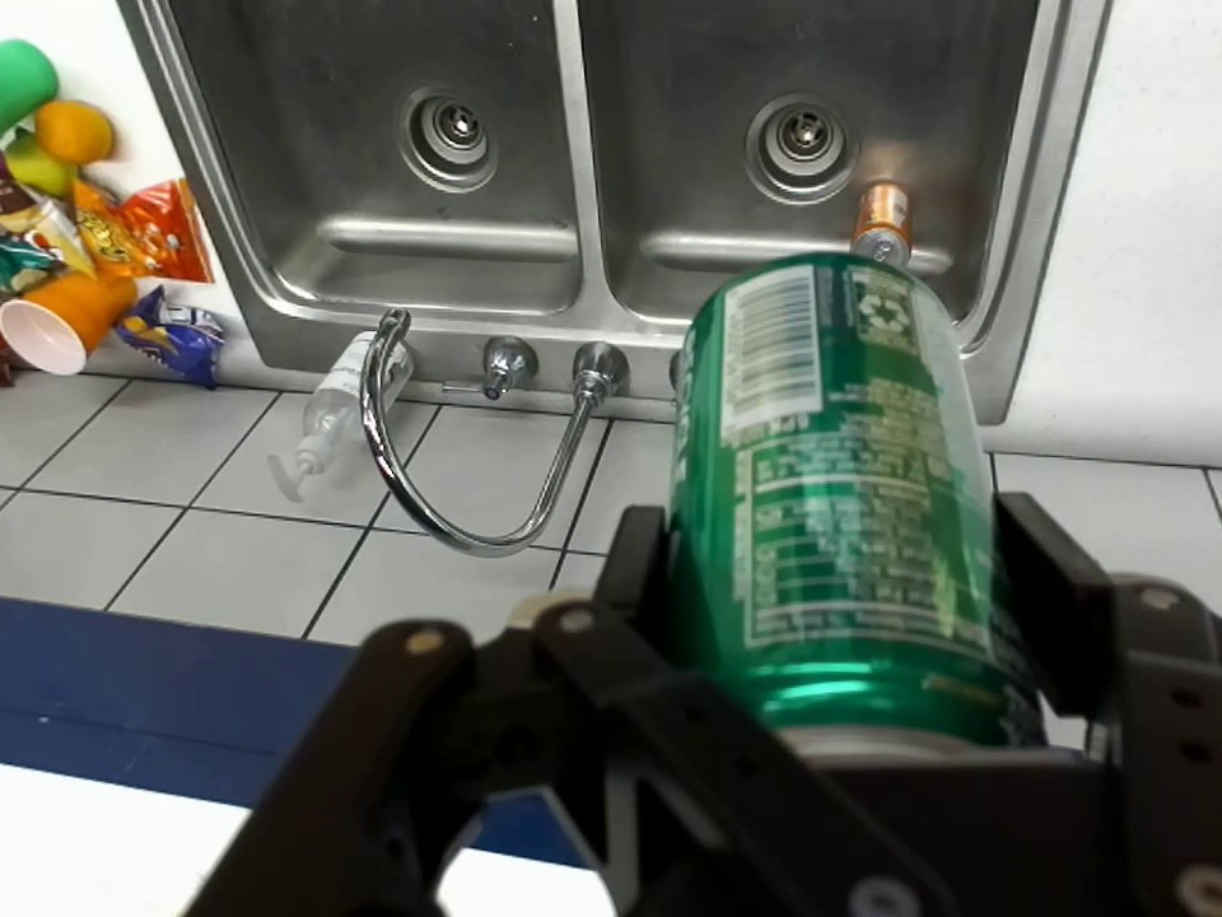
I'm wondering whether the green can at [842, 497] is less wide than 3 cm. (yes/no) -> No
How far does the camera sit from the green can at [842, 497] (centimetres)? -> About 13.6 cm from the camera.
